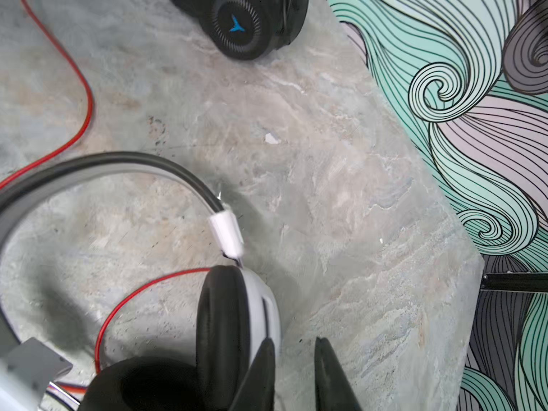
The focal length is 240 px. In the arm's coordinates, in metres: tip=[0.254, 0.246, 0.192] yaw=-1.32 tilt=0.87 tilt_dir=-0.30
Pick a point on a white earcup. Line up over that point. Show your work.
White earcup: pixel (260, 306)
Going straight down, the gripper lands at: (224, 320)
Error right in the picture ≈ 0.026 m
Error up in the picture ≈ 0.007 m
Picture right, in the arm's axes = (cos(yaw), sin(yaw)) = (cos(-1.32), sin(-1.32)) = (0.248, -0.969)
Picture up, in the arm's axes = (-sin(yaw), cos(yaw)) = (0.969, 0.248)
Move = error right × picture right + error up × picture up = 0.026 × (0.248, -0.969) + 0.007 × (0.969, 0.248) = (0.013, -0.023) m
Target = tip + move = (0.254, 0.246) + (0.013, -0.023) = (0.267, 0.223) m
Length of the move = √(0.013² + (-0.023)²) = 0.026 m
Lined up before moving (within 0.02 m)? 0.026 ≥ 0.02, so no
